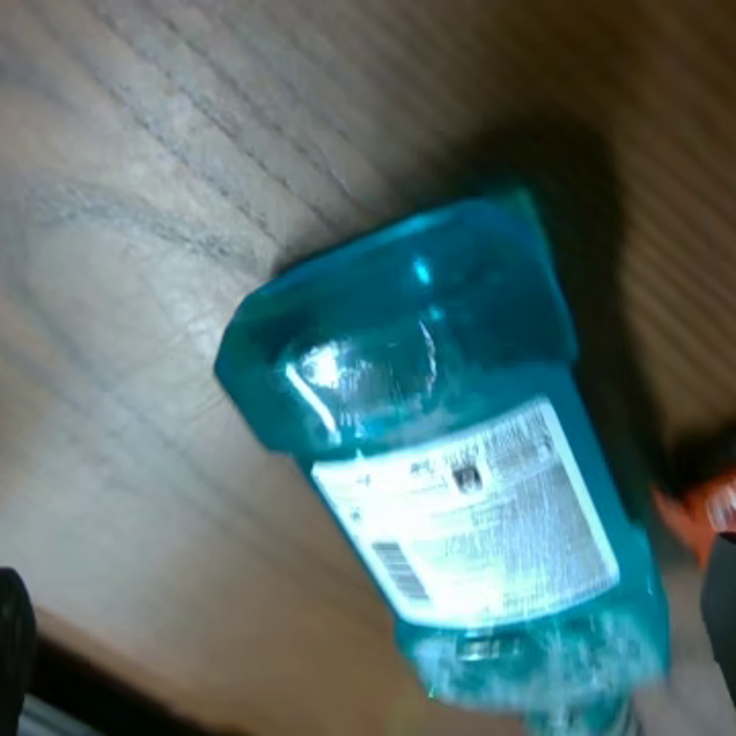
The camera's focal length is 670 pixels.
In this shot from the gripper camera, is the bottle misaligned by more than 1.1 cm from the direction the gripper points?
yes
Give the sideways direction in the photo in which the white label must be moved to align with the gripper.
left
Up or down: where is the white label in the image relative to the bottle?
down
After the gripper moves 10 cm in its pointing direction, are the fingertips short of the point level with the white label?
no
